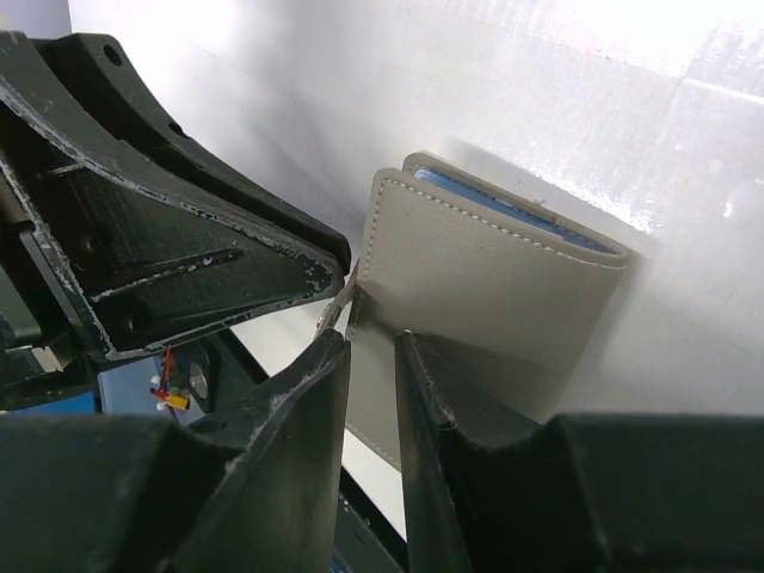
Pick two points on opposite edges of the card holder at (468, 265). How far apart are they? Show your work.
Physical size ≈ 6.8 cm
Edge pixels: (357, 284), (566, 381)
Size in the image = √((566 − 357)² + (381 − 284)²) = 230 px
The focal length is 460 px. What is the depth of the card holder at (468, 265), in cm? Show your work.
Depth = focal length × physical size ÷ size in the image = 460 × 6.8 ÷ 230 = 13.6 cm
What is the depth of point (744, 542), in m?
0.026
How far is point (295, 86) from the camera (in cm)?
19.6
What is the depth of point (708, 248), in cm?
10.5
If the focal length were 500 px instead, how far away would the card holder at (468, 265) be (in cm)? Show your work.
Depth = focal length × physical size ÷ size in the image = 500 × 6.8 ÷ 230 = 14.8 cm
